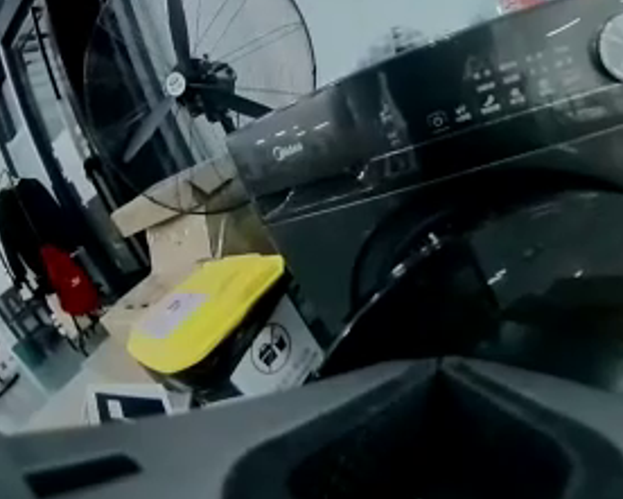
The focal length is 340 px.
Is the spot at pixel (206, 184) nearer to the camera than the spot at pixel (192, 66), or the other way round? The spot at pixel (192, 66)
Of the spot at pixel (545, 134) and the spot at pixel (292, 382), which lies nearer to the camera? The spot at pixel (545, 134)
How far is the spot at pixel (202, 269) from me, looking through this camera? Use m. 1.079 meters
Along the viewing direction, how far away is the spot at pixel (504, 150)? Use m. 0.287 meters
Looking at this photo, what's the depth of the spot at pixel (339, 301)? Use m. 0.521 meters
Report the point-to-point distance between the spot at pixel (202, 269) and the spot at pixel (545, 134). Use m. 1.000 meters
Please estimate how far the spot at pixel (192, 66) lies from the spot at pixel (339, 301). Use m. 0.868 meters
